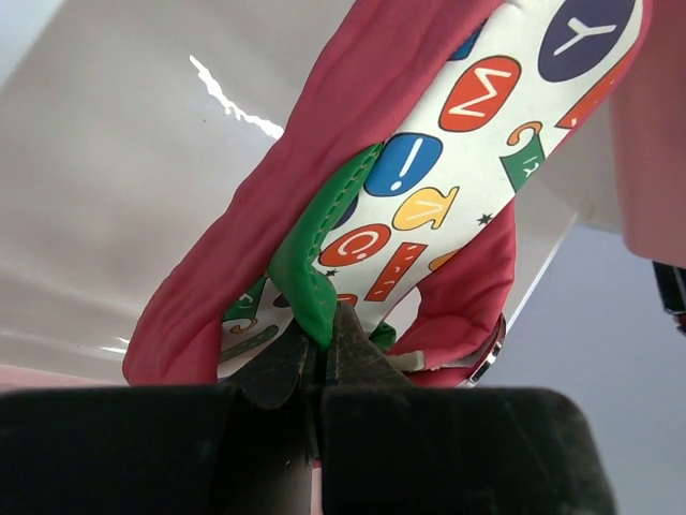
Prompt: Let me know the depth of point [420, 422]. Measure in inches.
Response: 1.2 in

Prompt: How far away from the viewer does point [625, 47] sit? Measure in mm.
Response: 117 mm

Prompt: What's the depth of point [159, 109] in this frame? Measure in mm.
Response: 245 mm

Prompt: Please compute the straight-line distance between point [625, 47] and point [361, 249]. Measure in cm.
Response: 9.5 cm

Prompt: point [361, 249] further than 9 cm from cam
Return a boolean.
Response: true

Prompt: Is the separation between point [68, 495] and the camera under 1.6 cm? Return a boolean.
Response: false

